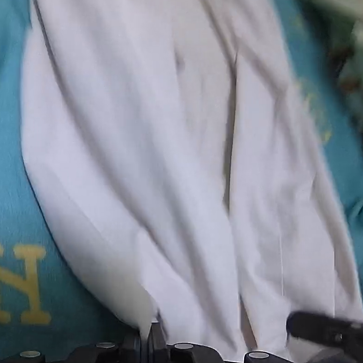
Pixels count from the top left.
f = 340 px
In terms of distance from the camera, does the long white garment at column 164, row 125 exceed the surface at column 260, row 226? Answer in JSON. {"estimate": false}
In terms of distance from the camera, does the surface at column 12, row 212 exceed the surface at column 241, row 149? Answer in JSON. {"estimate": false}
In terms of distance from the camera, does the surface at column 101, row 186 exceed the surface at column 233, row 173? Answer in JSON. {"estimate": false}
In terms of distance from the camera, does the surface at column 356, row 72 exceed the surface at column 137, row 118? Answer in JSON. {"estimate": true}
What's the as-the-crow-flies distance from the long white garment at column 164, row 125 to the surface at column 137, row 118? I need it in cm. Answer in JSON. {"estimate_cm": 1.6}
